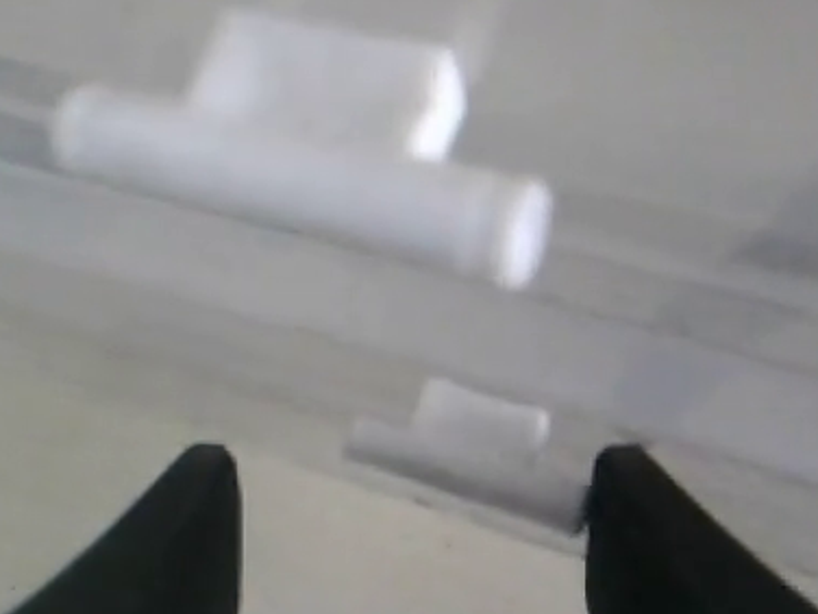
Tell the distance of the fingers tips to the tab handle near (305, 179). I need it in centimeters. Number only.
7.0
